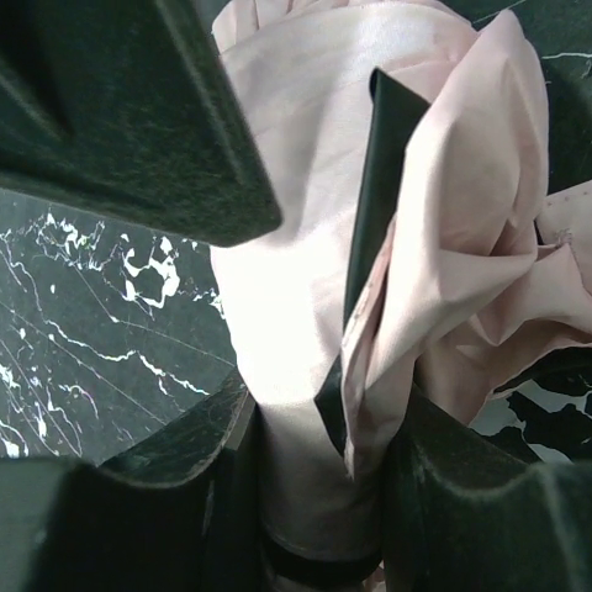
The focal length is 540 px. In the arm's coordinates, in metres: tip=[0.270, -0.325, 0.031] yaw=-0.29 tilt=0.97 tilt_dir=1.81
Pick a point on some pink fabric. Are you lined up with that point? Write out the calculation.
Pink fabric: at (479, 295)
Spot straight below the gripper: (363, 354)
Gap right in the picture: about 0.054 m
Gap up in the picture: about 0.023 m
Picture right, in the arm's axes = (cos(yaw), sin(yaw)) = (cos(-0.29), sin(-0.29)) = (0.958, -0.286)
Picture up, in the arm's axes = (-sin(yaw), cos(yaw)) = (0.286, 0.958)
Move = gap right * picture right + gap up * picture up = 0.054 * (0.958, -0.286) + 0.023 * (0.286, 0.958) = (0.058, 0.007) m
Goal = tip + move = (0.270, -0.325) + (0.058, 0.007) = (0.328, -0.318) m
Length of the move = sqrt(0.058^2 + 0.007^2) = 0.058 m
Lined up (within 0.02 m)? 0.058 >= 0.02, so no
